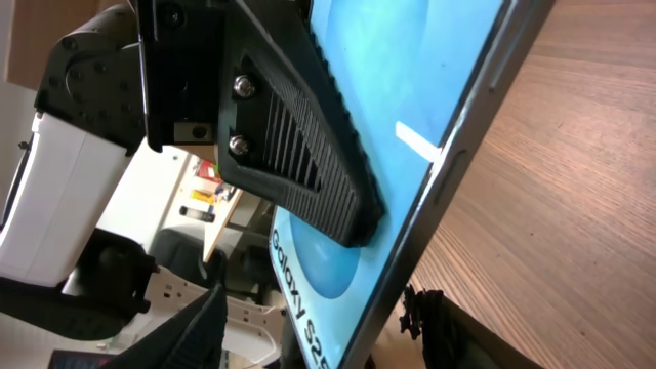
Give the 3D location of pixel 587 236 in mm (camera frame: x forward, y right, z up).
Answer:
(323, 258, -52)

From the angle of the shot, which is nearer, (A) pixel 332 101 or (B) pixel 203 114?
(A) pixel 332 101

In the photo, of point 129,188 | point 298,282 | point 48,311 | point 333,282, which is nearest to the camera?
point 333,282

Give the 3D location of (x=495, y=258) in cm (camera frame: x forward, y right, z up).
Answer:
(39.8, 20.6, -9.1)

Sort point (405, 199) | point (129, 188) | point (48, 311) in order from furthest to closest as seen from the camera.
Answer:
1. point (129, 188)
2. point (48, 311)
3. point (405, 199)

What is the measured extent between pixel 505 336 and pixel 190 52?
407 mm

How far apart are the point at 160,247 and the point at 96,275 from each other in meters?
2.368

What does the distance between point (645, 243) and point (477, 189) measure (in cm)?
18.7

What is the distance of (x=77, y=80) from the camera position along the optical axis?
0.594 ft

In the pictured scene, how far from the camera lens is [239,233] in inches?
104.46

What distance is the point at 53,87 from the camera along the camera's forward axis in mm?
182

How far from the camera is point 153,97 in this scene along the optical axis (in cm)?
11.6

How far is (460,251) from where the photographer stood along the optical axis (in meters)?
0.445

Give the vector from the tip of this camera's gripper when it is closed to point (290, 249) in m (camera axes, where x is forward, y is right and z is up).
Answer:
(0.021, -0.012, 0.012)

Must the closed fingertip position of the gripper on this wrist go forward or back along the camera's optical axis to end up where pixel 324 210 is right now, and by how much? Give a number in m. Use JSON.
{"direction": "back", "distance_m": 0.017}

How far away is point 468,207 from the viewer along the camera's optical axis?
17.94 inches

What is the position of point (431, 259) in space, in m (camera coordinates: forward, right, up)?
(0.484, 0.155, -0.111)

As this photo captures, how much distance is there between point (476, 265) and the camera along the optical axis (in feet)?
1.373

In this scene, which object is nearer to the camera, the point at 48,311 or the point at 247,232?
the point at 48,311

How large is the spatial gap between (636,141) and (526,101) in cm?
13.9

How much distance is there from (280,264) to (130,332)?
0.312 meters

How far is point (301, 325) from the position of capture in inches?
4.27

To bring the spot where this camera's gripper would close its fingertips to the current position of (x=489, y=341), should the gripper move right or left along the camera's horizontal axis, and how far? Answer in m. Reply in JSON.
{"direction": "right", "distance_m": 0.032}

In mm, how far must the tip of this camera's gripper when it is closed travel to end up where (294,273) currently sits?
22

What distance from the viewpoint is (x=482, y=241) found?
1.386 ft

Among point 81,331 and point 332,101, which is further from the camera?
point 81,331

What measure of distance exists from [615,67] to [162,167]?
2661mm
